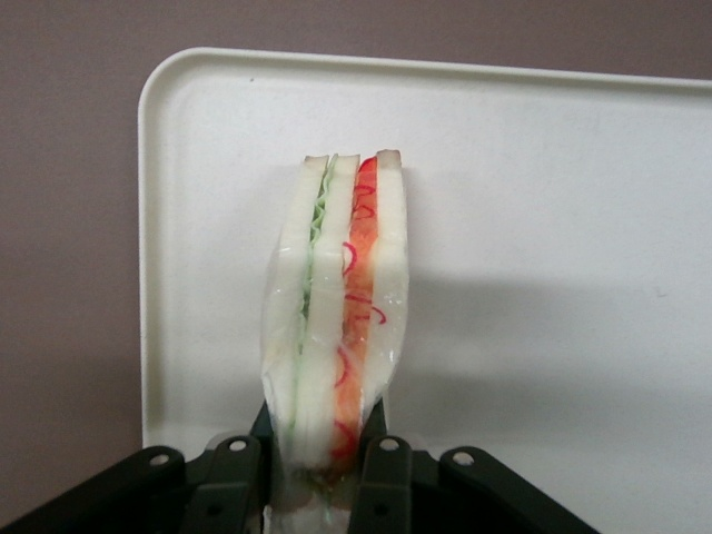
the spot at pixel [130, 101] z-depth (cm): 22.4
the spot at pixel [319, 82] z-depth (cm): 22.0
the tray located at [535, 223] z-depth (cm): 23.0
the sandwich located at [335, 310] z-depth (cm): 14.8
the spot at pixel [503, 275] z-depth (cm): 23.4
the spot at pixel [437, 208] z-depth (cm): 22.9
